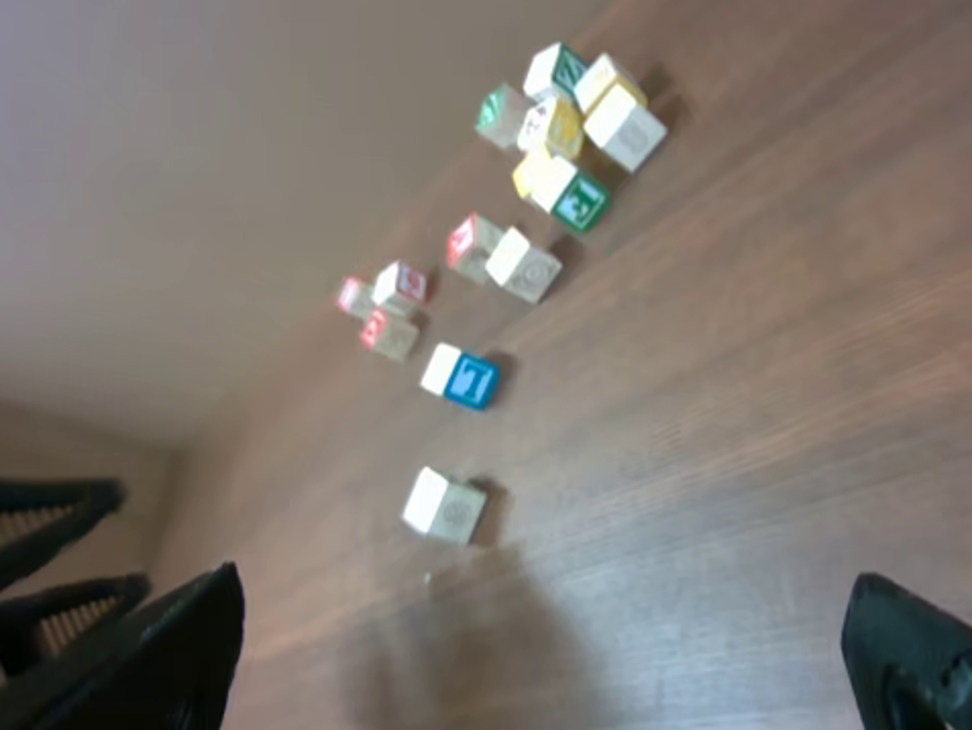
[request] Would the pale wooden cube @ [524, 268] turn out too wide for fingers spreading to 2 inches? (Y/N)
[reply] N
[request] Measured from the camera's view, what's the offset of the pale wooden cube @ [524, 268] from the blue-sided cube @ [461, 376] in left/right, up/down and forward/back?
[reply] 1.5 inches to the right, 2.5 inches up and 0.3 inches back
